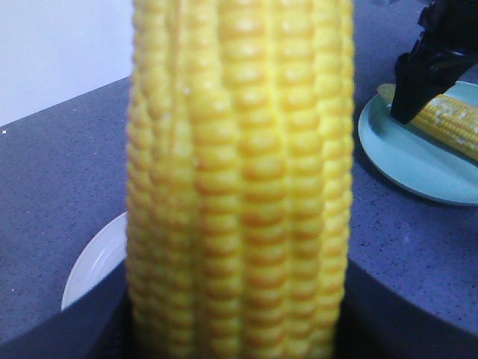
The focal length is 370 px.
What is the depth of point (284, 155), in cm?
7.0
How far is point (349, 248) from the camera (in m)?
0.372
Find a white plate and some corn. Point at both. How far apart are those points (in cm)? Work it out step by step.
White plate: at (105, 250), depth ≈ 38.9 cm
Corn: at (240, 149), depth ≈ 6.9 cm
Offset across the image ≈ 16.3 cm
Depth offset = 38.9 - 6.9 = 32.0 cm
Distance = sqrt(offset across the image^2 + depth offset^2) = sqrt(16.3^2 + 32.0^2) = 35.9 cm
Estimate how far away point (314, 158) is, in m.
0.073
